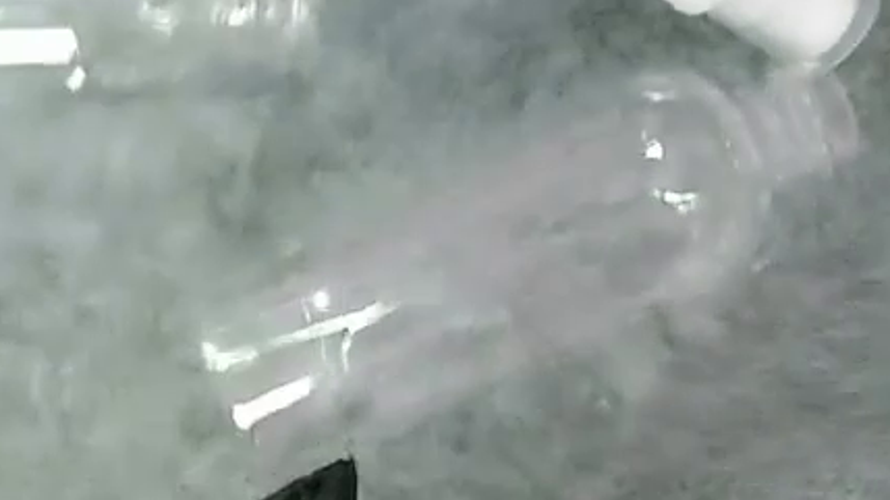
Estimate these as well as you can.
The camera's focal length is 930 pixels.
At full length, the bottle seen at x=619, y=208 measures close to 14 centimetres.
